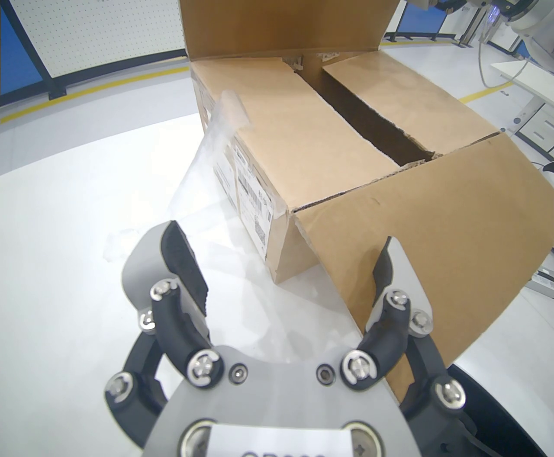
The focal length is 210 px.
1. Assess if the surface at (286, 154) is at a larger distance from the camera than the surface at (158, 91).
No.
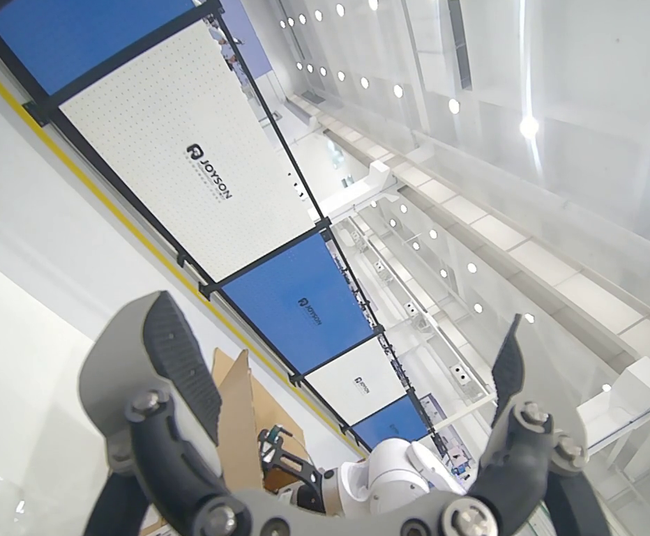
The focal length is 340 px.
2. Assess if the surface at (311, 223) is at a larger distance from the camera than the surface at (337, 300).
No.
